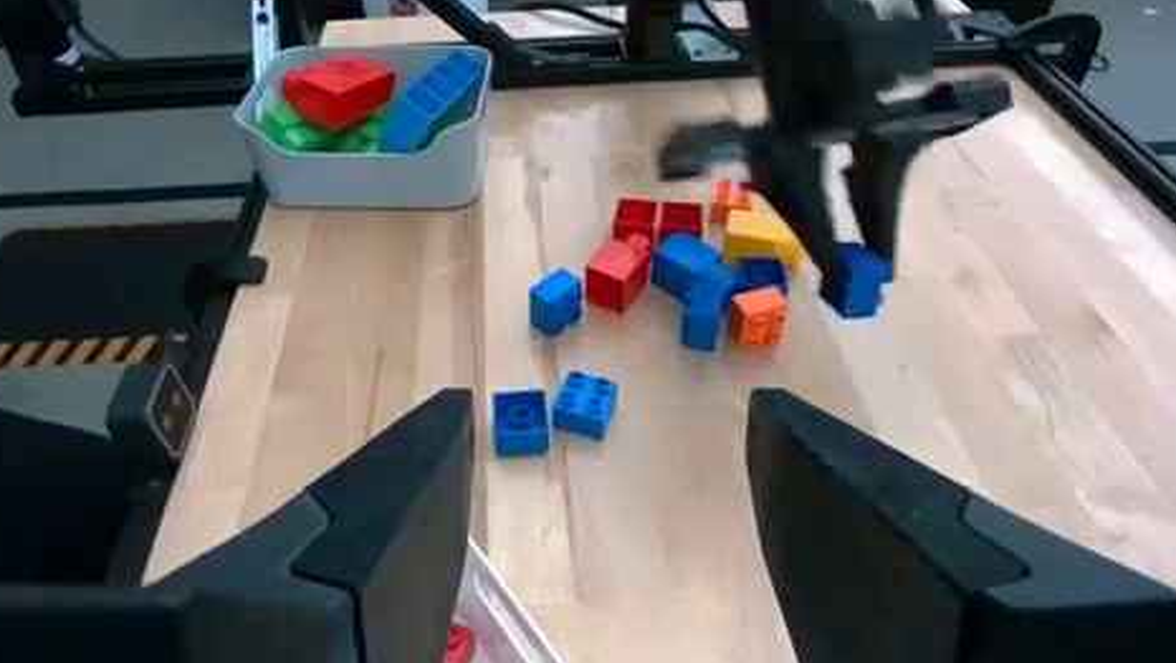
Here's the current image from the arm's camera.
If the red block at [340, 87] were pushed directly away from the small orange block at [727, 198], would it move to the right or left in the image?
left
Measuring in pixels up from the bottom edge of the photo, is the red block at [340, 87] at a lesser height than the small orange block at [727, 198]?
no
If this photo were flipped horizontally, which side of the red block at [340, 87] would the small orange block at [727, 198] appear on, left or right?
left
